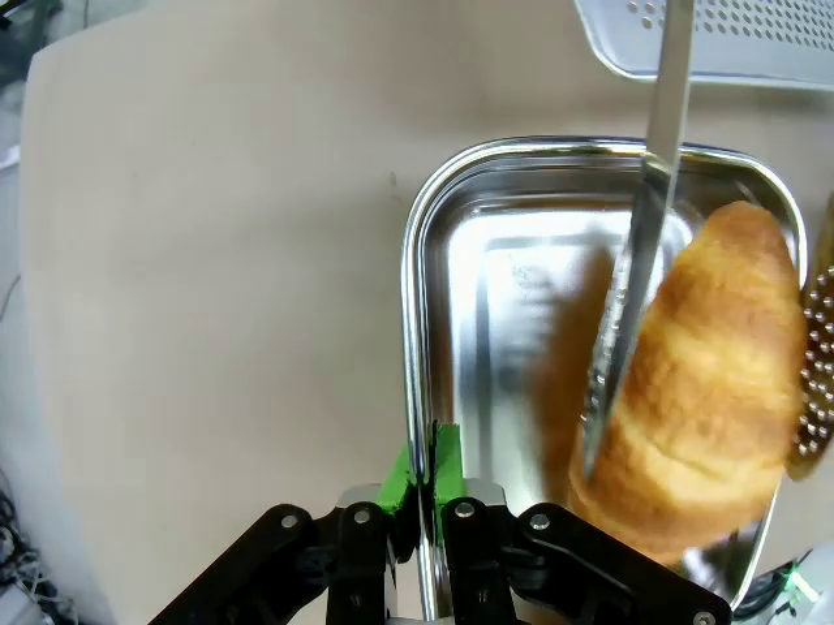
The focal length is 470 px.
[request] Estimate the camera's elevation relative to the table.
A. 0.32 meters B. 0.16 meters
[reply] A
